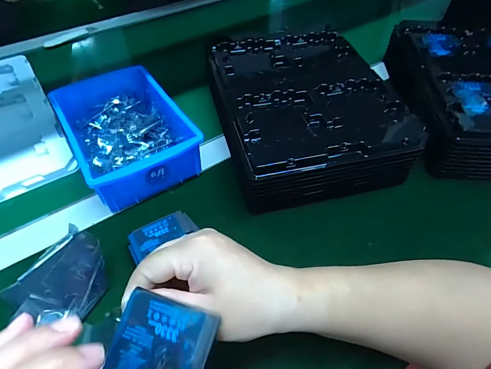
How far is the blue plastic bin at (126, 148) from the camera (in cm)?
41.9
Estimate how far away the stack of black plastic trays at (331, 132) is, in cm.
44.5
